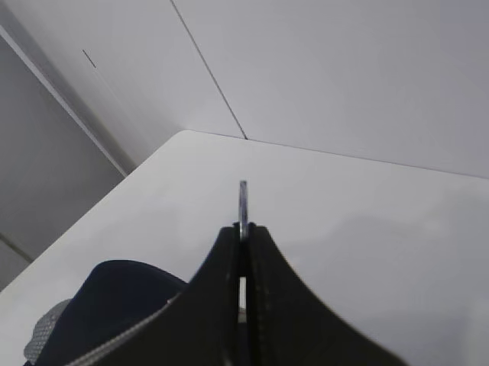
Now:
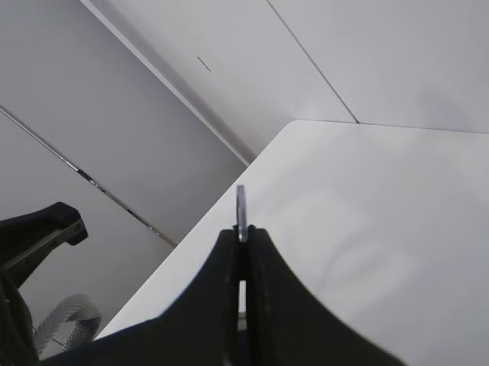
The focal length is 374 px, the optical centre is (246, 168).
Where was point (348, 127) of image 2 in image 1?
[237, 141]
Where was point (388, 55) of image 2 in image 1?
[281, 77]
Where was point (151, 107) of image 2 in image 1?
[15, 99]
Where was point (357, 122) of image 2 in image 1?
[246, 138]
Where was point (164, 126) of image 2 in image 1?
[29, 123]
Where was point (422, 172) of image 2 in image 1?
[302, 185]
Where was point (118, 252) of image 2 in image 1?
out of view
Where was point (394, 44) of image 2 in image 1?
[288, 68]
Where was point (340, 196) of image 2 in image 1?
[228, 204]
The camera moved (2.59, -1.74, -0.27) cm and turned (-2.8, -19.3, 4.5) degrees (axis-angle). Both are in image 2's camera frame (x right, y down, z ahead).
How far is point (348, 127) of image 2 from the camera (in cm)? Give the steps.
Match in image 1: (237, 141)
Lens distortion: small
With the camera's turn undone = (237, 141) rotated by (2.8, 19.3, -4.5) degrees = (364, 116)
Shift in x = 364 - 348 = 16 px
Pixels from centre = 364 - 246 = 118 px
Depth = (focal length * move right - pixels from centre * move ahead) / shift = (374 * 2.59 - 118 * (-0.27)) / 16 = (968.66 - (-31.86)) / 16 = 1000.52 / 16 = 62.5 cm
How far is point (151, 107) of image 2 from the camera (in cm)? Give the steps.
Match in image 1: (15, 99)
Lens distortion: small
With the camera's turn undone = (15, 99) rotated by (2.8, 19.3, -4.5) degrees = (158, 102)
Shift in x = 158 - 151 = 7 px, too small to triangulate
Estimated depth ≈ 119.7 cm
